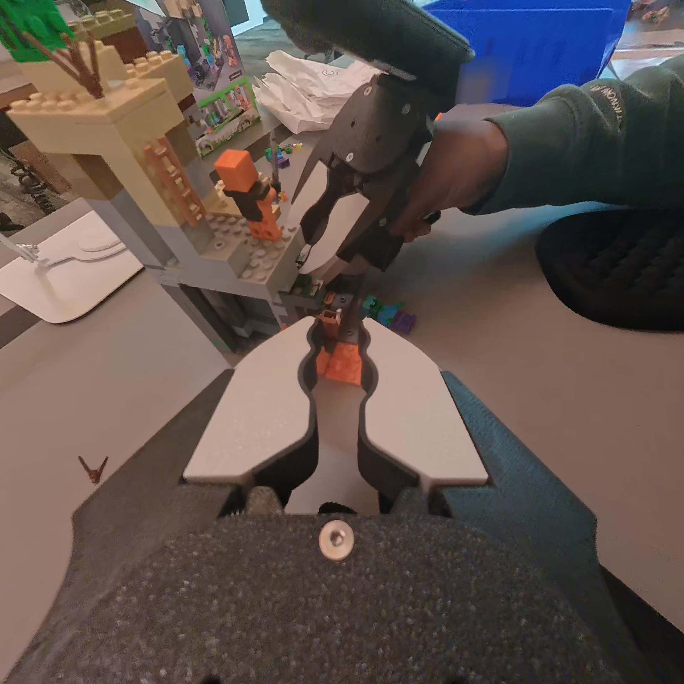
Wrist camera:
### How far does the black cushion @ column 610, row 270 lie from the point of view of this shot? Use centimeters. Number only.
22.6

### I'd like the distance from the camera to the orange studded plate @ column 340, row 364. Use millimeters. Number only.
220

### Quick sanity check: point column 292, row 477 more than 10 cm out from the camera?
No.

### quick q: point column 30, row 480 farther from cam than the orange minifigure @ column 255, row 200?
Yes.

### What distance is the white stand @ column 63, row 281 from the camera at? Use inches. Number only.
12.1

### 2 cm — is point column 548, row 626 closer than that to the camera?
No.

